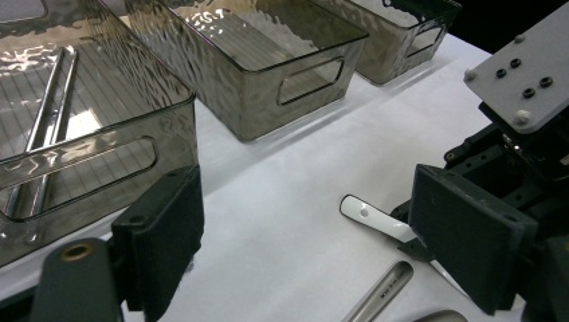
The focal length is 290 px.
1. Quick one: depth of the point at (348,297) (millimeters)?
195 millimeters
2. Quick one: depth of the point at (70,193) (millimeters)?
211 millimeters
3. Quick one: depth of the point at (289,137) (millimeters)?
287 millimeters
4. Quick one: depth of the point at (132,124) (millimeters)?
167 millimeters
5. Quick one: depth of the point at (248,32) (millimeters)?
411 millimeters
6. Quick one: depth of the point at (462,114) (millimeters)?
359 millimeters
